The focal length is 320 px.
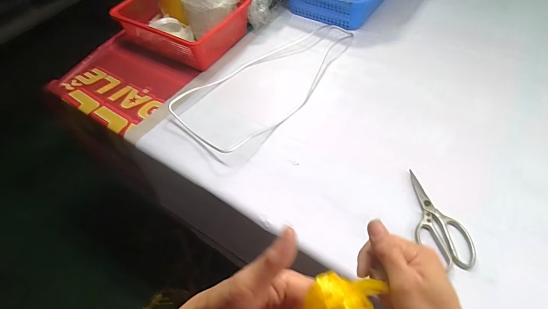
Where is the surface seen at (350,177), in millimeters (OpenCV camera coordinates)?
(168, 50, 699)

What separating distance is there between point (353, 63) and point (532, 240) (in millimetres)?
577

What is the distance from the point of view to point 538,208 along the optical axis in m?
0.610

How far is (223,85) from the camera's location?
0.892 metres

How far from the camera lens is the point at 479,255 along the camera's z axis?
58.4 centimetres

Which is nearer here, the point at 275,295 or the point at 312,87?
the point at 275,295

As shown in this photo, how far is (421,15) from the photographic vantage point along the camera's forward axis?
106.1 centimetres

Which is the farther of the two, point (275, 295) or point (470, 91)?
point (470, 91)

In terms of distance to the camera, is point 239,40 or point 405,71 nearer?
point 405,71

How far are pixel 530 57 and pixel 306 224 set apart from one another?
799 millimetres

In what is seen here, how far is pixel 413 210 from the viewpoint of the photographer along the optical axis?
0.623 metres

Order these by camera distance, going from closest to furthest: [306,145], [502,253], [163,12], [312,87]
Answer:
[502,253] → [306,145] → [312,87] → [163,12]

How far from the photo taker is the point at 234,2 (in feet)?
3.011

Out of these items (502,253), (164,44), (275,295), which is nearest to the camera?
(275,295)

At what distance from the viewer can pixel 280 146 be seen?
0.744 metres

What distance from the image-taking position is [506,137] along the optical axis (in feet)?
2.339

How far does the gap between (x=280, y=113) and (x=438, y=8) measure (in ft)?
2.346

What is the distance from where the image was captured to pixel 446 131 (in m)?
0.738

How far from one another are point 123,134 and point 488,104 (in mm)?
905

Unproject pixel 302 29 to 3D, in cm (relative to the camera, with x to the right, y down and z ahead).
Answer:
(9.1, -40.1, 103.0)

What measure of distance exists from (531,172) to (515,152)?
0.174 feet

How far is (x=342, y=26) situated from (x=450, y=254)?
0.743 meters

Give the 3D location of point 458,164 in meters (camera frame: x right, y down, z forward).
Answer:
(0.396, 0.022, 0.687)
